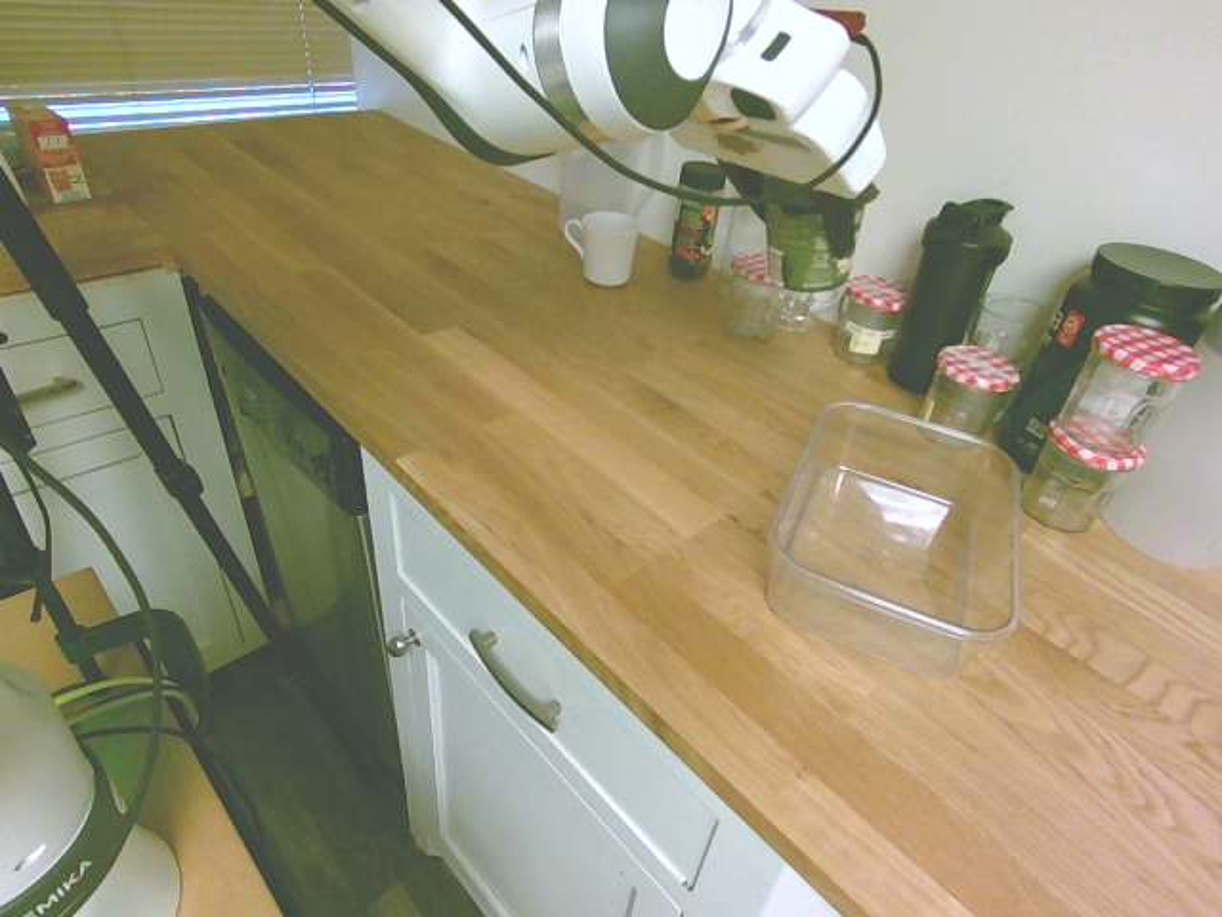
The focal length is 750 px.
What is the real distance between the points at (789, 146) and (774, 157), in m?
0.028
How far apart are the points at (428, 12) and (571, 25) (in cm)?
8.7
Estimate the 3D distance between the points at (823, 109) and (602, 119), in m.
0.150
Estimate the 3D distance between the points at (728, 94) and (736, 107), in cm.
1.1
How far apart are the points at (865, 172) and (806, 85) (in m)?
0.077
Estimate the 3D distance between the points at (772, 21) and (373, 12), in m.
0.239
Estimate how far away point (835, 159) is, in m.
0.477
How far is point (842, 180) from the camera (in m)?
0.494
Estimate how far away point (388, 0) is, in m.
0.382
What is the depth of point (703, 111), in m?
0.501
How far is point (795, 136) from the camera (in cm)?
49.9
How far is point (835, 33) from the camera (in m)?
0.446
